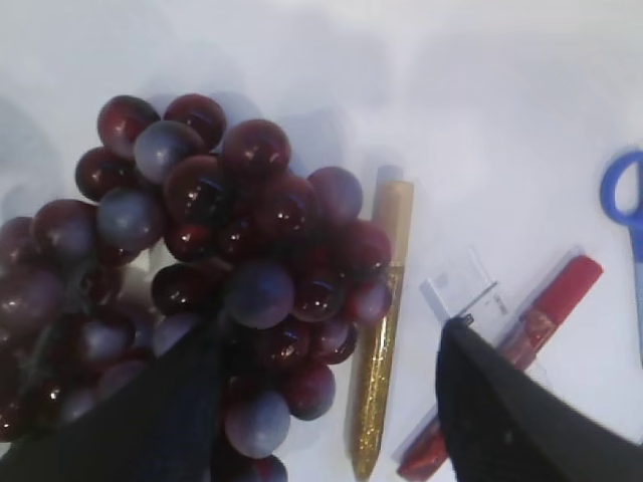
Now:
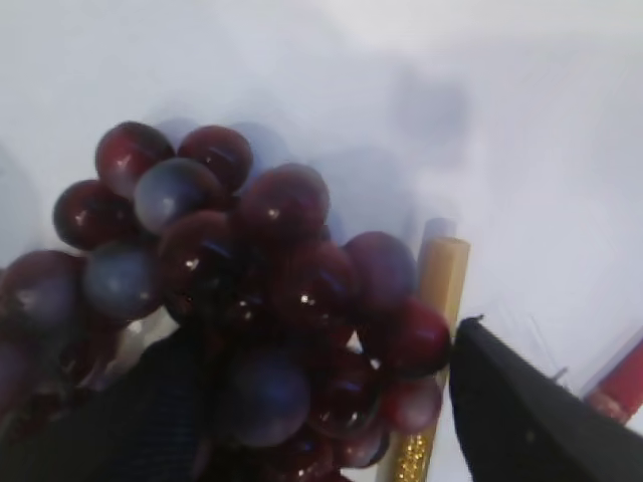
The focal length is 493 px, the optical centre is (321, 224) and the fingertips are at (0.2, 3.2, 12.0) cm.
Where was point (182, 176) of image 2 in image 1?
[170, 133]
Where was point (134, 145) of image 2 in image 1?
[127, 113]
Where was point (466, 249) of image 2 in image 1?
[411, 187]
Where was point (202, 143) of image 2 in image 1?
[183, 108]
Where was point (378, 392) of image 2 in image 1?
[341, 289]
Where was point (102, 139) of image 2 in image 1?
[101, 110]
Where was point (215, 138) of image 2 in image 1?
[194, 104]
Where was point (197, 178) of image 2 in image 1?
[183, 135]
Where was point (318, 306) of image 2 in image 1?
[291, 219]
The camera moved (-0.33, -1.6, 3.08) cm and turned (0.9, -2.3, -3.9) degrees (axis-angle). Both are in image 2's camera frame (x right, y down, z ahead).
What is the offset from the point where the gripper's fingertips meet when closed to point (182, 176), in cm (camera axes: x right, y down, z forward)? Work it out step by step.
In image 1: (170, 133)
Lens distortion: small
Corrected for the turn = (170, 133) rotated by (-0.9, 2.3, 3.9) degrees = (198, 133)
Disparity in y = 133 - 176 = -43 px
Pixels from centre = 133 - 224 = -91 px
Depth = (focal length * move down - pixels from centre * move ahead) / disparity = (493 * (-1.6) - (-91) * 3.08) / (-43) = (-788.8 - (-280.28)) / (-43) = -508.52 / (-43) = 11.8 cm
Right of the camera = (x - centre x) * depth / focal length = (182 - 321) * 11.8 / 493 = -3.3 cm
Down from the camera = (y - centre y) * depth / focal length = (176 - 224) * 11.8 / 493 = -1.1 cm
From the fingertips = (right, down, depth) - fingertips = (-3.3, -1.1, 11.8) - (0.2, 3.2, 12.0) = (-3.5, -4.3, -0.2) cm
Between the fingers? no
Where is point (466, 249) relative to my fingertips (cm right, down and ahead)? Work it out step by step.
In image 1: (411, 187)
Lens distortion: small
Corrected for the turn = (411, 187) rotated by (-0.9, 2.3, 3.9) degrees = (434, 201)
Disparity in y = 201 - 249 = -48 px
Pixels from centre = 201 - 224 = -23 px
Depth = (focal length * move down - pixels from centre * move ahead) / disparity = (493 * (-1.6) - (-23) * 3.08) / (-48) = (-788.8 - (-70.84)) / (-48) = -717.96 / (-48) = 15.0 cm
Right of the camera = (x - centre x) * depth / focal length = (466 - 321) * 15.0 / 493 = 4.4 cm
Down from the camera = (y - centre y) * depth / focal length = (249 - 224) * 15.0 / 493 = 0.8 cm
From the fingertips = (right, down, depth) - fingertips = (4.4, 0.8, 15.0) - (0.2, 3.2, 12.0) = (4.2, -2.4, 3.0) cm
Between the fingers? no
